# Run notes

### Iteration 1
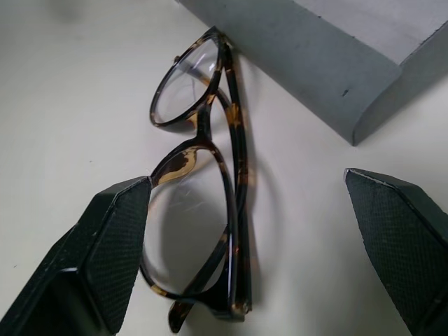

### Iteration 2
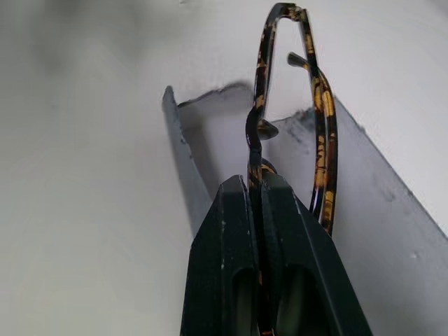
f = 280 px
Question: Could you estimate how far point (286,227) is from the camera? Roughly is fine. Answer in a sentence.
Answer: Relative to the camera, point (286,227) sits at a depth of 66 mm.

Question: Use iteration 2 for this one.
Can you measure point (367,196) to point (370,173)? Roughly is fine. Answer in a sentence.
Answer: The 3D distance between point (367,196) and point (370,173) comes to 22 mm.

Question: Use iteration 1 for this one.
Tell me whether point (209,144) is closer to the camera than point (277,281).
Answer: No.

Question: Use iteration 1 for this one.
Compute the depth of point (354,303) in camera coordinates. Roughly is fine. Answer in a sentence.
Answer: The scene depth at point (354,303) is 82 mm.

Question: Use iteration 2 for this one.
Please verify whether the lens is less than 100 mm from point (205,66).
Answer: No.

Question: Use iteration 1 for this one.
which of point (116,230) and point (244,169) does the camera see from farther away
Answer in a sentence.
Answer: Looking at point (116,230) and point (244,169), the one further back is point (244,169).

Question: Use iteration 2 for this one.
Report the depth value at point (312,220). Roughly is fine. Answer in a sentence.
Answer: The scene depth at point (312,220) is 70 mm.

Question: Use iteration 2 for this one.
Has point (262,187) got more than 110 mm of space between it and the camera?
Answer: No.

